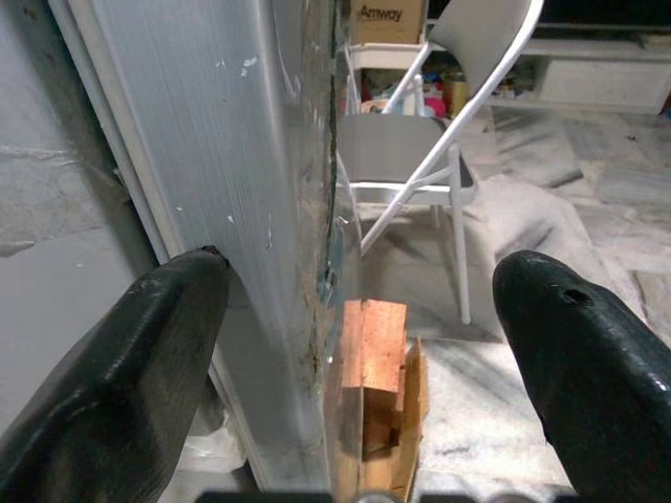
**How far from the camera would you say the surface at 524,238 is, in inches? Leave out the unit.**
51.4

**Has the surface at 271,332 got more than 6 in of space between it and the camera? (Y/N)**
N.

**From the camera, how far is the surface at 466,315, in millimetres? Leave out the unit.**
1035

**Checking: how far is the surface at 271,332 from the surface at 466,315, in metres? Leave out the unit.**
0.988

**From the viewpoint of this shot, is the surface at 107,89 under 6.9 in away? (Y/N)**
Y.

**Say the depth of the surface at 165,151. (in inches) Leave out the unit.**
3.4

